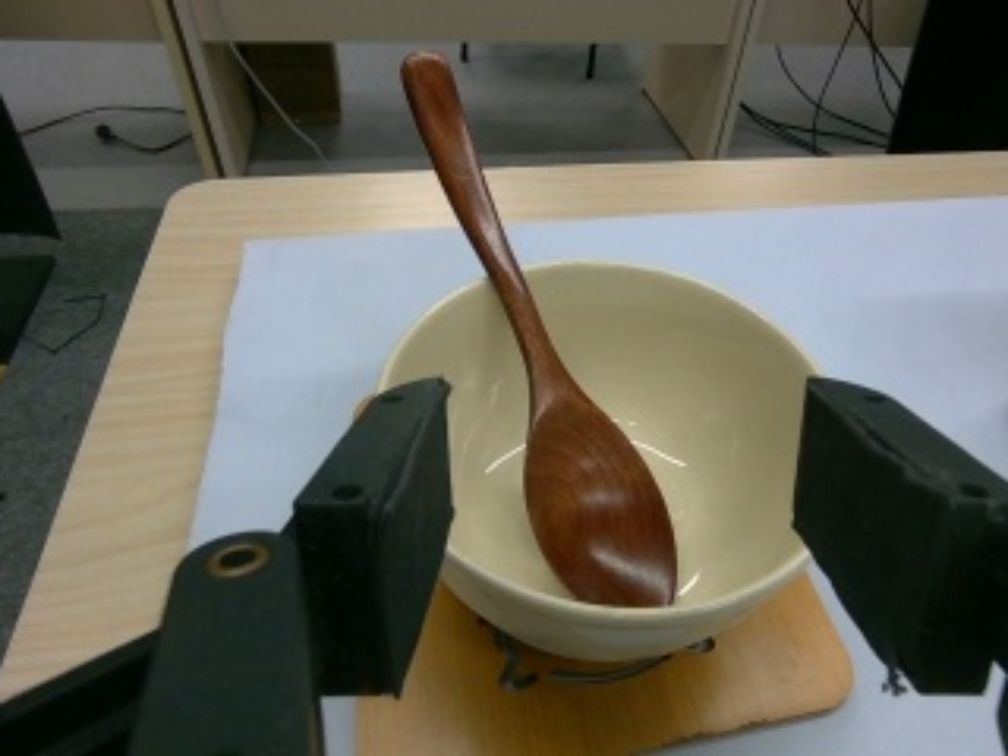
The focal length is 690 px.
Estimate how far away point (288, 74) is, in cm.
176.1
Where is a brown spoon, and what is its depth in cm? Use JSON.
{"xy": [600, 521], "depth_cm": 19.0}
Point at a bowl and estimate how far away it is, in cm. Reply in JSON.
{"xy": [685, 363], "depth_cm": 22.6}
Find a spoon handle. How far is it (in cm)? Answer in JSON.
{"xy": [429, 80], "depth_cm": 21.0}
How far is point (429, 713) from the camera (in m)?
0.181
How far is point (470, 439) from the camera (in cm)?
21.5
